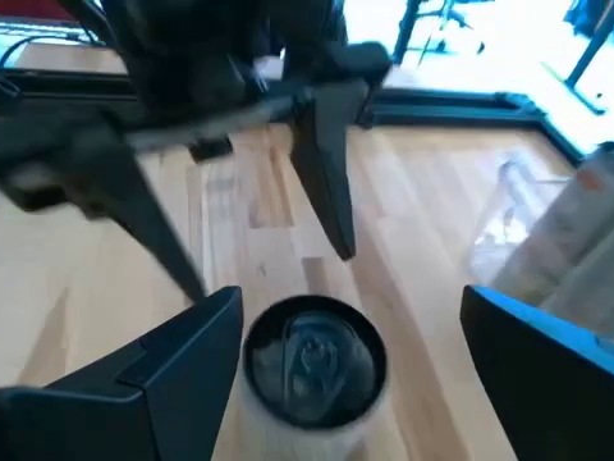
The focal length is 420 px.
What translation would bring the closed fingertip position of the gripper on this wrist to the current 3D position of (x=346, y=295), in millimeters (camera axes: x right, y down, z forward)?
(21, 38, 257)

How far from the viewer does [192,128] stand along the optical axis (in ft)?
0.61

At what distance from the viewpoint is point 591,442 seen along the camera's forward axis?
62 mm

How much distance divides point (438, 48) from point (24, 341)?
341.6 cm

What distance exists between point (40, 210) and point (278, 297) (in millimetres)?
200

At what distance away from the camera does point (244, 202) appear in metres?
0.43

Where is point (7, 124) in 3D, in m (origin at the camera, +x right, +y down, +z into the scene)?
(-0.108, -0.038, 0.152)

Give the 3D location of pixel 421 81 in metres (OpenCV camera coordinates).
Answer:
(0.181, -0.235, 0.649)

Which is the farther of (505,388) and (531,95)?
(531,95)

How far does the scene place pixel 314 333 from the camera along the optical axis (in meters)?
0.16

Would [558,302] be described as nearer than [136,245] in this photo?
Yes

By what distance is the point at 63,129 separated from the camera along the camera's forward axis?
0.16 meters

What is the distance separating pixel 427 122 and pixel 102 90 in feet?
1.38

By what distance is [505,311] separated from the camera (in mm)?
86

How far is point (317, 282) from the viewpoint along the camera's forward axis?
37.1cm

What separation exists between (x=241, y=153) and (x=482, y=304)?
420 mm

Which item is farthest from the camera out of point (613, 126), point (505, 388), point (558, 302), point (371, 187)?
point (613, 126)

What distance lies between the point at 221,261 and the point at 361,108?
21.6cm

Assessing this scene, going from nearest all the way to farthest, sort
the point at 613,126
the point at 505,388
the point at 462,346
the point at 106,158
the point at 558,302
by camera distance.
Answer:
the point at 505,388, the point at 106,158, the point at 558,302, the point at 462,346, the point at 613,126

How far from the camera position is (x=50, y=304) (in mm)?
321

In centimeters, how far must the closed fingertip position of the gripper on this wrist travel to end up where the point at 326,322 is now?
5.3

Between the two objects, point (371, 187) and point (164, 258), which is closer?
point (164, 258)

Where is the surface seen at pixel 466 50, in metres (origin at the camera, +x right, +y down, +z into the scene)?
(1.235, -1.393, 3.174)

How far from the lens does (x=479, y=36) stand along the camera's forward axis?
314.6 cm

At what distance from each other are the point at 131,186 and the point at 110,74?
43.3 centimetres

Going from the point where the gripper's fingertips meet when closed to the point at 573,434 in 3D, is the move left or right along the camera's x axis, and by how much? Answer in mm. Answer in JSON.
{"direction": "right", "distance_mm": 29}

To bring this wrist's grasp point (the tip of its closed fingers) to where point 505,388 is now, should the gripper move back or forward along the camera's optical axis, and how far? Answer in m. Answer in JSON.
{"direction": "back", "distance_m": 0.024}
